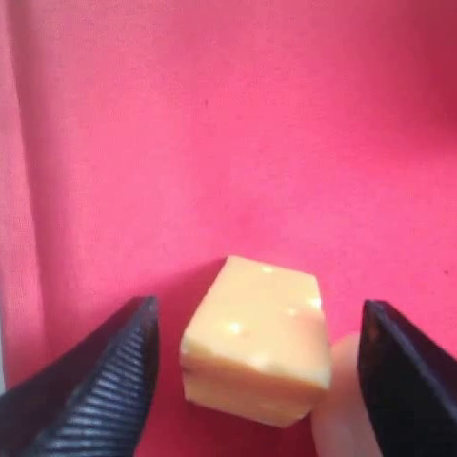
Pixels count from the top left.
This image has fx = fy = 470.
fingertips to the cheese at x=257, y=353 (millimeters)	13
